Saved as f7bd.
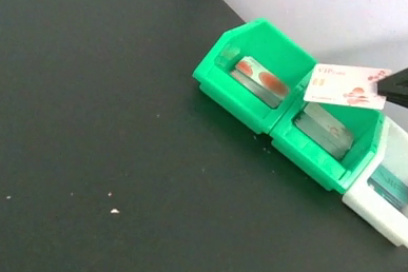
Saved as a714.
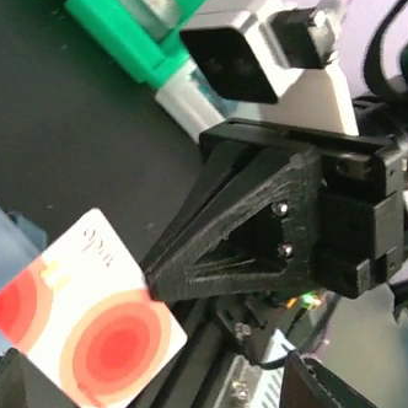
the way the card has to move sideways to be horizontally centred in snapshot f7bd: left.
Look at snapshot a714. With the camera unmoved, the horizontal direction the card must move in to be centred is right.
